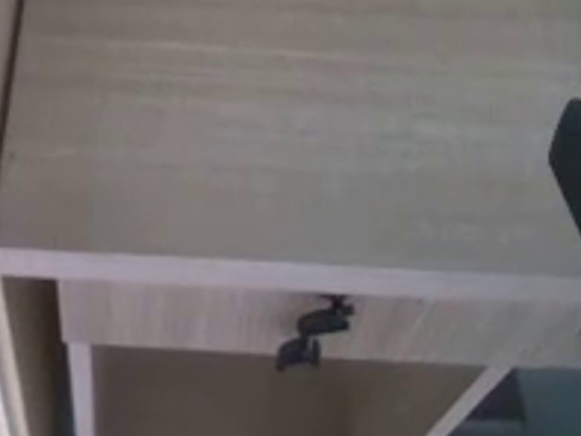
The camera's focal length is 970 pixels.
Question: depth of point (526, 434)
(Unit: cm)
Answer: 123.2cm

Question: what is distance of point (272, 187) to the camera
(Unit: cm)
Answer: 49.3cm

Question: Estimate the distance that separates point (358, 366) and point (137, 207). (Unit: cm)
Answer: 59.5cm

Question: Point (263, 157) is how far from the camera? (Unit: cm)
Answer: 50.1cm

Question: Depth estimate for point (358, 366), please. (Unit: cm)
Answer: 103.1cm

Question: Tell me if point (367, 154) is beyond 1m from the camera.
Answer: No

